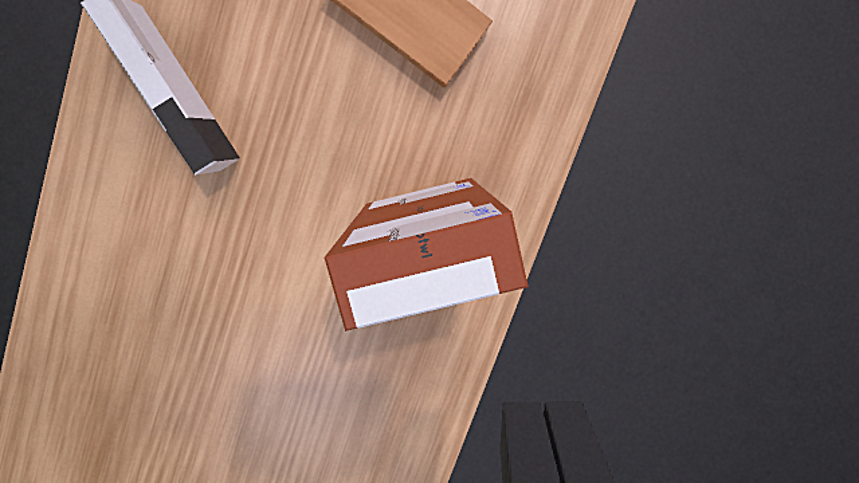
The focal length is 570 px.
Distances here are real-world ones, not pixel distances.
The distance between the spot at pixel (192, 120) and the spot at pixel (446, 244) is 6.0 inches.
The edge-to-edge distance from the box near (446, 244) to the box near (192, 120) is 2.6 inches.
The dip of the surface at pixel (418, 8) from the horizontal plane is 0 degrees.
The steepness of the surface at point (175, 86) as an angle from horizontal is 89 degrees.
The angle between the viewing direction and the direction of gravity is 11 degrees.
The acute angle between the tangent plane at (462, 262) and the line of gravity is 90 degrees.
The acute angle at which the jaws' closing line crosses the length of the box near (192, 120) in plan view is 60 degrees.
